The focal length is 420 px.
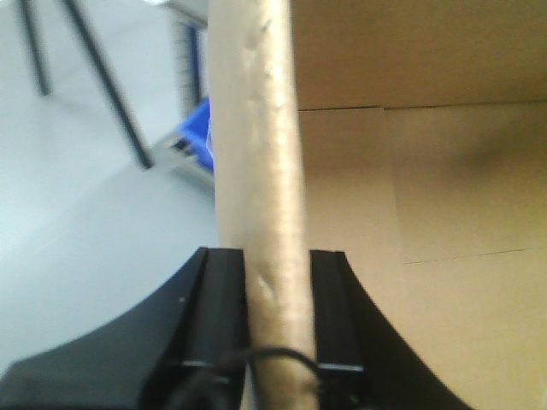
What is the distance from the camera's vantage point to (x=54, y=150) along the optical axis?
4.762 feet

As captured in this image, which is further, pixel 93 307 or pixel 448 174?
pixel 93 307

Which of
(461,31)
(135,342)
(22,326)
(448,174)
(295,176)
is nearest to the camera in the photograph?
(135,342)

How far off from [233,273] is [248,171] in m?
0.025

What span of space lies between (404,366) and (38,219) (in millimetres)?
1404

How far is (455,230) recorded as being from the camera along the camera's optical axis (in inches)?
13.79

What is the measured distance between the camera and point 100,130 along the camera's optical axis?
59.94 inches

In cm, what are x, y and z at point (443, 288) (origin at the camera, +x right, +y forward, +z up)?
(14.0, 33.7, -8.0)

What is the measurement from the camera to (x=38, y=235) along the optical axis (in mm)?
1245

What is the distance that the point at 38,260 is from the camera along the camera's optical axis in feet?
3.914

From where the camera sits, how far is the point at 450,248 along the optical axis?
0.346 meters

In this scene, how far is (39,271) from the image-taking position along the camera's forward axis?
3.846 feet

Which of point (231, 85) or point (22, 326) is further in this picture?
point (22, 326)

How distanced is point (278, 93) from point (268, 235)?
0.108 ft

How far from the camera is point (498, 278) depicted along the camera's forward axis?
1.133 ft

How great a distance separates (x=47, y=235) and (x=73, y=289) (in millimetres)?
199

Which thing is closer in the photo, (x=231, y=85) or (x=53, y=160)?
(x=231, y=85)

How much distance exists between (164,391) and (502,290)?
1.150 ft

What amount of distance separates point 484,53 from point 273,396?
272mm

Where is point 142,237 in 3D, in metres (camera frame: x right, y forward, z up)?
(-0.367, 1.259, -0.150)

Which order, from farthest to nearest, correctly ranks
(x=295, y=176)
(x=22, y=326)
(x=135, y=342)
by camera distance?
1. (x=22, y=326)
2. (x=295, y=176)
3. (x=135, y=342)

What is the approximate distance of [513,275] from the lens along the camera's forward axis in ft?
1.141

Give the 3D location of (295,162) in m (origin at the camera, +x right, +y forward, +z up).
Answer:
(0.007, 0.097, 0.006)
